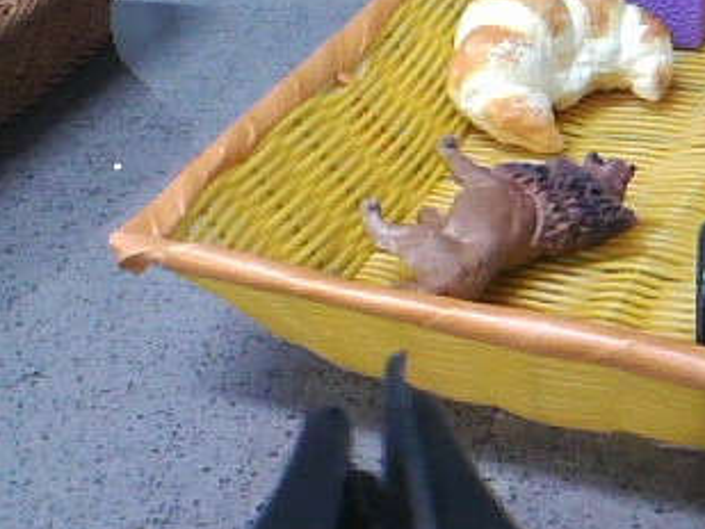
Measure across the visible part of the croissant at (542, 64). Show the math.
Real span ≈ 9.4 cm
Opposite edges: (454, 56), (670, 76)
Span in the image = sqrt((670 - 454)^2 + (76 - 56)^2) = 217 px
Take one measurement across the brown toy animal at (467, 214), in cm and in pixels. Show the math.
Real span ≈ 8.6 cm
Opposite edges: (384, 250), (600, 157)
Span in the image = sqrt((600 - 384)^2 + (250 - 157)^2) = 235 px
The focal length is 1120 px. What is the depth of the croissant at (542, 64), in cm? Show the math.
Depth = focal length * real span / span in the image = 1120 * 9.4 / 217 = 48.5 cm
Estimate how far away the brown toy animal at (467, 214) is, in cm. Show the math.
Depth = focal length * real span / span in the image = 1120 * 8.6 / 235 = 41.0 cm
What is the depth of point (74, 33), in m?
0.594
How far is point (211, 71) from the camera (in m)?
0.604
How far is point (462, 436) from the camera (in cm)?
34.8
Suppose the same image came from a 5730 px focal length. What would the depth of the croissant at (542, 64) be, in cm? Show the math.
Depth = focal length * real span / span in the image = 5730 * 9.4 / 217 = 248.2 cm
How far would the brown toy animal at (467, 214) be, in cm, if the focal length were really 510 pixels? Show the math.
Depth = focal length * real span / span in the image = 510 * 8.6 / 235 = 18.7 cm
